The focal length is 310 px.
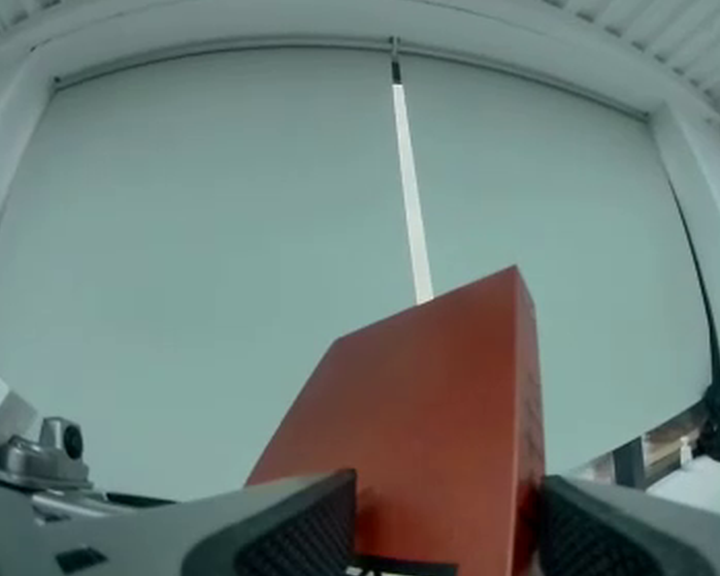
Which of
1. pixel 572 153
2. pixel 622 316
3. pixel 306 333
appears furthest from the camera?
pixel 572 153

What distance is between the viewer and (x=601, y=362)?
3.016 ft

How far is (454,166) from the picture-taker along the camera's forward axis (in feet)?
3.631

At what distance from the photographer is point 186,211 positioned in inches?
39.51

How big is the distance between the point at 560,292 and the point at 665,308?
72.2 cm

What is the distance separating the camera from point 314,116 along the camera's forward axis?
1143mm

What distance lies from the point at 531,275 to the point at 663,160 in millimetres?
1596

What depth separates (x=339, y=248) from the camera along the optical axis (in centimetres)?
98.4

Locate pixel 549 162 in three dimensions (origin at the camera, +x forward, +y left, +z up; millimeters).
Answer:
(1178, -811, 595)

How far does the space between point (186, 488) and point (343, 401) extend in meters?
0.927

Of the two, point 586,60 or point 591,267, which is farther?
point 586,60

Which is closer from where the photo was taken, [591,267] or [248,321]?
[248,321]

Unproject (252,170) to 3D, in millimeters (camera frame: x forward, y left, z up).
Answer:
(1057, 371, 394)

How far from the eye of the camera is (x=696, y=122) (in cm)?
125.6

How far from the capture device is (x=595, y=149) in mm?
1259

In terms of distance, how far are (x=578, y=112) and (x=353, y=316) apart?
1651mm

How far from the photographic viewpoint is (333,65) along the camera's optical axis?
1243 millimetres

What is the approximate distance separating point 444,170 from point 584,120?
104.2cm

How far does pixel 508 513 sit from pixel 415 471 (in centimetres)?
3.7

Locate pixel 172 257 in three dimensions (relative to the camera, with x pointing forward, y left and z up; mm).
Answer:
(955, 584, 102)

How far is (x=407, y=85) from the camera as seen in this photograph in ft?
4.004

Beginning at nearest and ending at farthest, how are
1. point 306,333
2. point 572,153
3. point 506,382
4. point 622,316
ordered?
point 506,382
point 306,333
point 622,316
point 572,153

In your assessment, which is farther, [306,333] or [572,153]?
[572,153]
